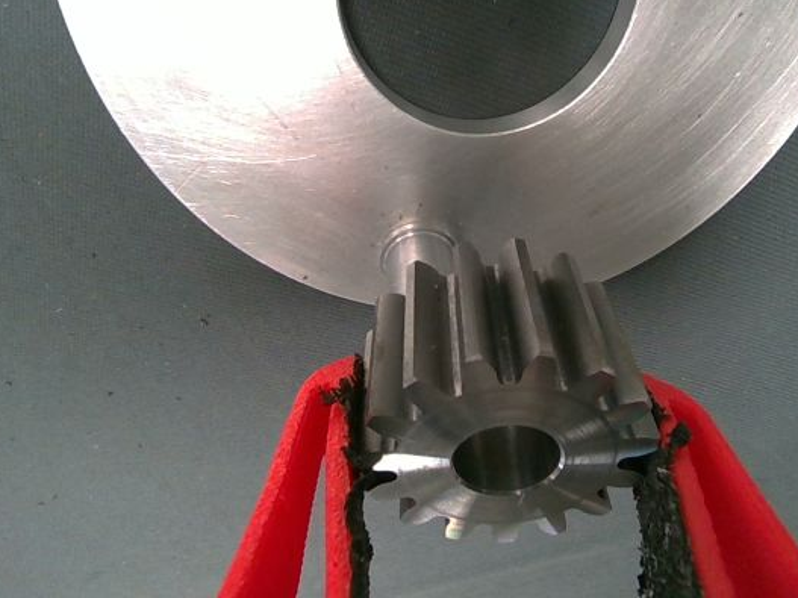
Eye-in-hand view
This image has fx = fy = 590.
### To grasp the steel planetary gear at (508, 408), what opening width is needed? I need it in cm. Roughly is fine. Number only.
4

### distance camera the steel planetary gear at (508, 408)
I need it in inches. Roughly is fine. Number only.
3

